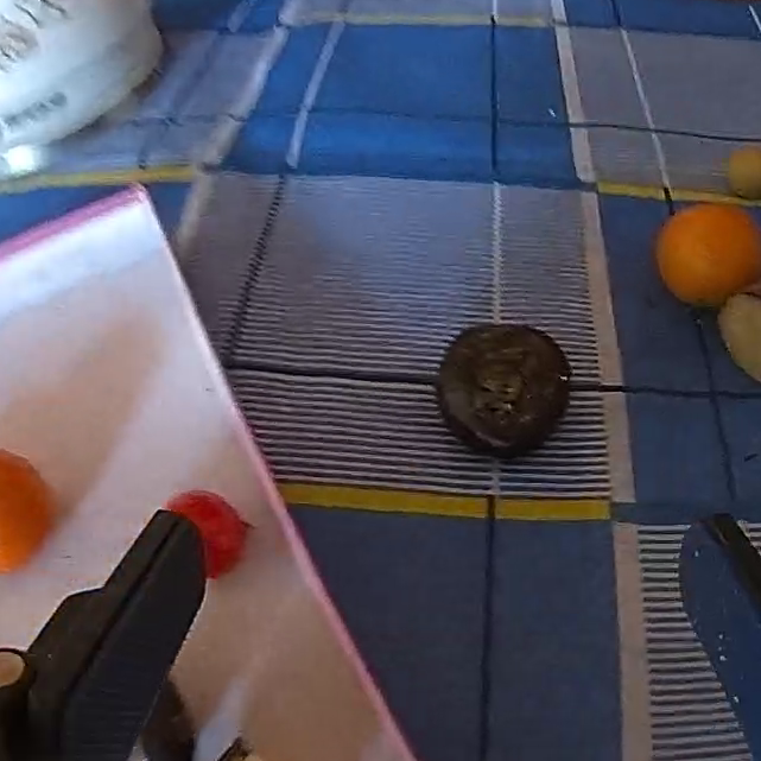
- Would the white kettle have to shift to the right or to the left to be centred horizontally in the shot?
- right
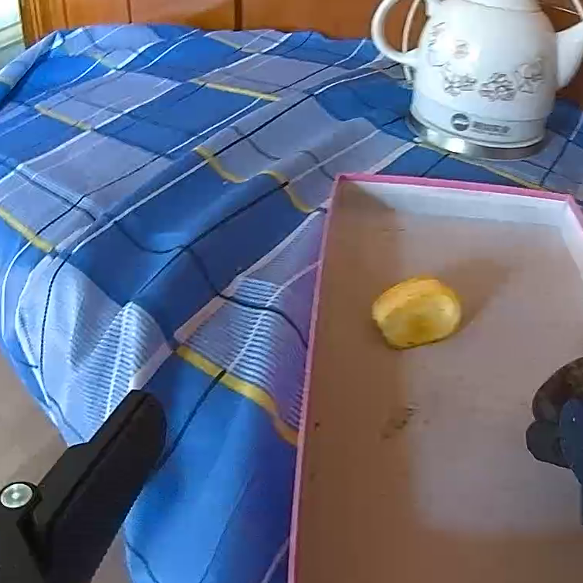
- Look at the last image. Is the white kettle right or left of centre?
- right
